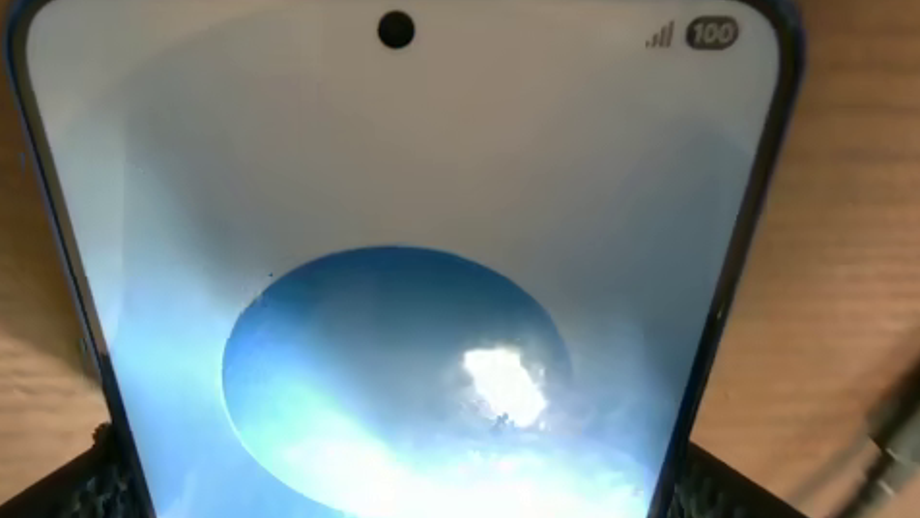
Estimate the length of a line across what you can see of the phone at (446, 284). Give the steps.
Real span ≈ 7.4 cm
Edge pixels: (72, 284), (735, 284)
Span in the image = 735 − 72 = 663 px
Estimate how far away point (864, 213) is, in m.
0.10
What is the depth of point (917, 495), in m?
0.14
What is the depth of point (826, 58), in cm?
8.3
